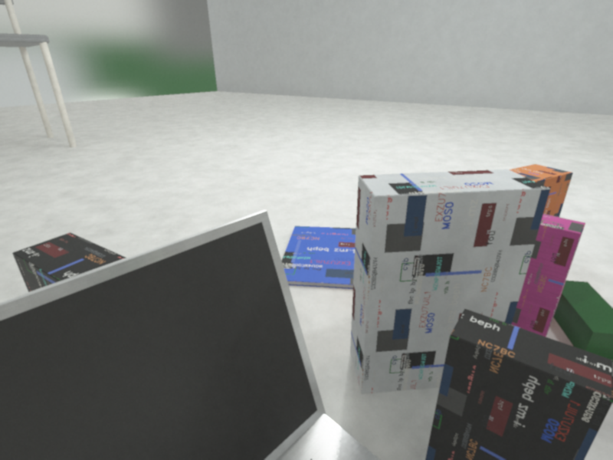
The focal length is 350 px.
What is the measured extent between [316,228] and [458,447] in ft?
1.758

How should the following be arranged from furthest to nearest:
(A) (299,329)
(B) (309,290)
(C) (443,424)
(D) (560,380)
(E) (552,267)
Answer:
1. (B) (309,290)
2. (E) (552,267)
3. (A) (299,329)
4. (C) (443,424)
5. (D) (560,380)

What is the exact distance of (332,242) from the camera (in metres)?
0.708

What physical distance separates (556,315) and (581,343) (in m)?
0.065

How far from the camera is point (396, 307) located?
0.346m

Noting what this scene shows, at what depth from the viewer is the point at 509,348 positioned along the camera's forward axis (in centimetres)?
22.6

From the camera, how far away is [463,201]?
0.304 m

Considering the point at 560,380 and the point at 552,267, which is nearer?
the point at 560,380

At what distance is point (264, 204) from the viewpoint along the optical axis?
3.067 ft

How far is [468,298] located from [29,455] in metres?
0.356

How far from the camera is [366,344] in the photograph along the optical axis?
363 mm

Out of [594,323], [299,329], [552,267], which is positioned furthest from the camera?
[594,323]

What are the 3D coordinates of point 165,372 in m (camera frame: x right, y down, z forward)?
(-0.102, 0.104, 0.258)

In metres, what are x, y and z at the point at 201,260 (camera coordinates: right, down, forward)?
(-0.082, 0.024, 0.279)

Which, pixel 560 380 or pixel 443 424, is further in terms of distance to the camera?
pixel 443 424

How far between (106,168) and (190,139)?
0.561 metres

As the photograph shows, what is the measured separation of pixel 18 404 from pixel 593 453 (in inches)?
18.25

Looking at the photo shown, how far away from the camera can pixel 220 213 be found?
88.2cm

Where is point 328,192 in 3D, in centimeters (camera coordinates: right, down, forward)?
(6.2, -10.6, 101.0)

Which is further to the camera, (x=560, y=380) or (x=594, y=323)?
(x=594, y=323)

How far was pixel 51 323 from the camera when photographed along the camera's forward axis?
0.214 m

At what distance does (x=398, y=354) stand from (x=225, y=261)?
8.27 inches

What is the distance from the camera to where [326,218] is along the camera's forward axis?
84.5 cm
